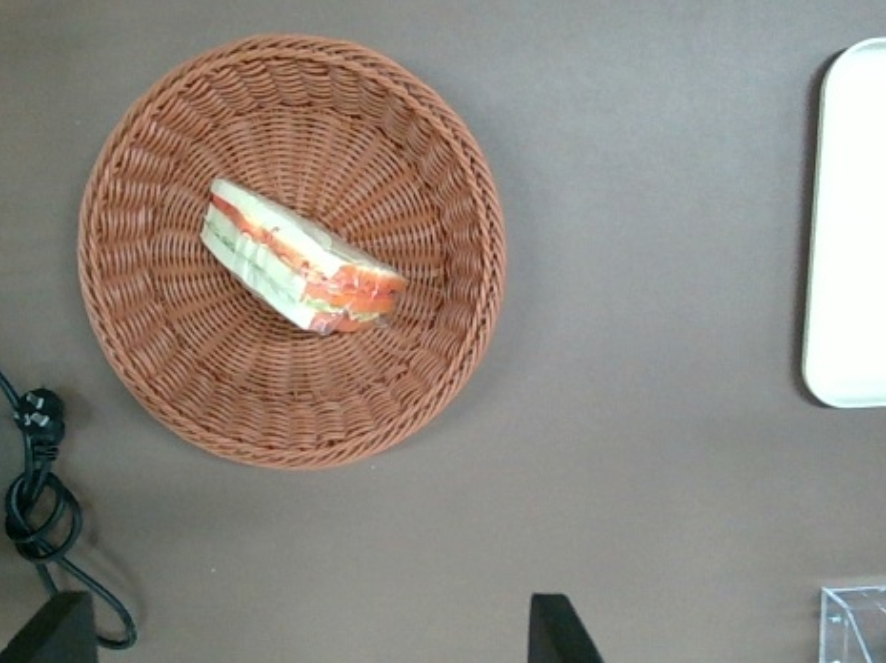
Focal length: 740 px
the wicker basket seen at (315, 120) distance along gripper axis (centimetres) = 40
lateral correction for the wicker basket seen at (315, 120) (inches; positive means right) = -1
